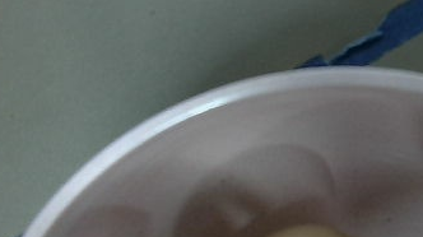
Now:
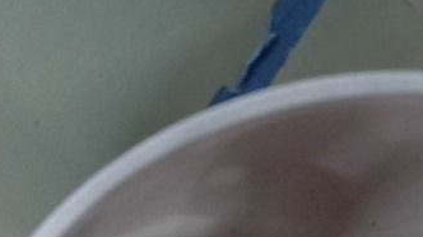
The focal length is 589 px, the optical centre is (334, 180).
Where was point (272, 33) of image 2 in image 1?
[379, 31]
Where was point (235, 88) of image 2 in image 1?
[328, 61]
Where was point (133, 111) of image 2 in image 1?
[237, 41]
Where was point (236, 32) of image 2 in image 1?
[351, 17]
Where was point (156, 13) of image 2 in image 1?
out of view
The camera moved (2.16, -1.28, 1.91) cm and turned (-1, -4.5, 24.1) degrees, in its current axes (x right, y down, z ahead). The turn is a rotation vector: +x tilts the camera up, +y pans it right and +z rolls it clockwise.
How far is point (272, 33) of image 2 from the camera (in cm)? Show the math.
Same point in image 1: (379, 31)
Lens distortion: small
Without the rotation = (379, 31) rotated by (1, 4.5, -24.1) degrees = (357, 4)
Shift in x = 357 - 272 = 85 px
Pixels from centre = 357 - 334 = 23 px
Depth = (focal length * move right - pixels from centre * move ahead) / shift = (589 * 2.16 - 23 * 1.91) / 85 = (1272.24 - 43.93) / 85 = 1228.31 / 85 = 14.5 cm
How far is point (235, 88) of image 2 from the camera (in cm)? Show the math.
Same point in image 1: (328, 61)
Lens distortion: small
Without the rotation = (328, 61) rotated by (1, 4.5, -24.1) degrees = (323, 54)
Shift in x = 323 - 235 = 88 px
Pixels from centre = 323 - 334 = -11 px
Depth = (focal length * move right - pixels from centre * move ahead) / shift = (589 * 2.16 - (-11) * 1.91) / 88 = (1272.24 - (-21.01)) / 88 = 1293.25 / 88 = 14.7 cm
